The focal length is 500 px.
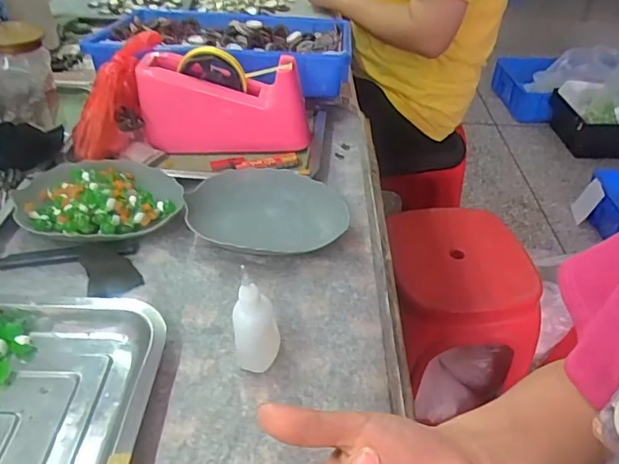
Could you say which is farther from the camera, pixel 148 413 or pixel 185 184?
pixel 185 184

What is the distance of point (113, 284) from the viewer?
0.470 metres

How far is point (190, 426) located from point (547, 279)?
2.952ft

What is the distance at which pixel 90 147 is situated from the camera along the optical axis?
585 mm

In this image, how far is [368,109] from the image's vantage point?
1.079m

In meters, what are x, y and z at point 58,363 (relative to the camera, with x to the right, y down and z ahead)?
(-0.201, 0.106, 0.411)

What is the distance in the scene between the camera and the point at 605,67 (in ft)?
6.998

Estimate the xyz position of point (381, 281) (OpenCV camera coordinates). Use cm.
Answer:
(7.0, 4.8, 49.0)

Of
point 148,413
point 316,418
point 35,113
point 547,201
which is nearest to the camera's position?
point 316,418

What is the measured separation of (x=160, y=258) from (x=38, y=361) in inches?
5.37

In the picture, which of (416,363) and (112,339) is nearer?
(112,339)

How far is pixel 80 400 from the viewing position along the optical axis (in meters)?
0.386

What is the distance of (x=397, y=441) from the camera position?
266 millimetres

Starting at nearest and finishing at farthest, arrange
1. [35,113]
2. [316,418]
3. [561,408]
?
[316,418]
[561,408]
[35,113]

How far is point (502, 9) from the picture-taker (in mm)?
991

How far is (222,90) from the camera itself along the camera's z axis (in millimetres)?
590

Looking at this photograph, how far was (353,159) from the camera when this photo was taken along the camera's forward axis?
2.073 ft

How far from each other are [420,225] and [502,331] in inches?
9.37

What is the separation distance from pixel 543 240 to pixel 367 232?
124.6cm

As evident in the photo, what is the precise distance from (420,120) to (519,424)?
0.830 metres

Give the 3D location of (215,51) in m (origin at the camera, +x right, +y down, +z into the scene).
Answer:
(-0.106, -0.204, 0.572)

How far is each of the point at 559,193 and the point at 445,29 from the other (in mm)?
1084

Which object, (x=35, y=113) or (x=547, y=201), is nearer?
(x=35, y=113)
